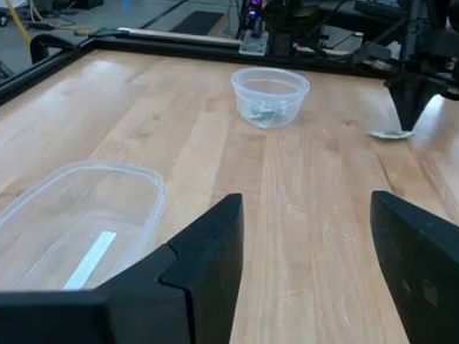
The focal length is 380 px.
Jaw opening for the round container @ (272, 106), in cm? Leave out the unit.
8.8

